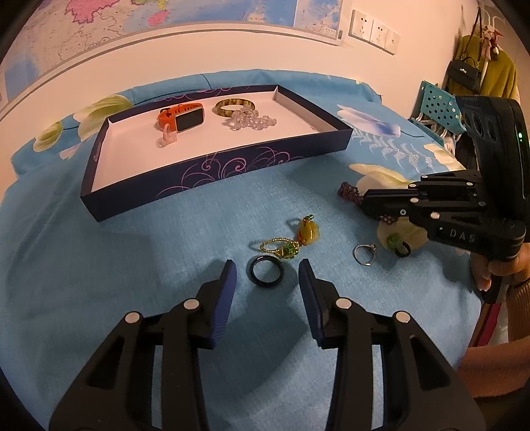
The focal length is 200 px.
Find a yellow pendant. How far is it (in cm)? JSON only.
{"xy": [308, 234], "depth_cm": 14.3}
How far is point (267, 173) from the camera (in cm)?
19.5
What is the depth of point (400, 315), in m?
0.062
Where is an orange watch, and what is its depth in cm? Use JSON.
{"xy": [181, 117], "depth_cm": 21.8}
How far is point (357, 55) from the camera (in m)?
0.411
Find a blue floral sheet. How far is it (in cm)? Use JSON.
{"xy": [262, 380], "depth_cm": 8.5}
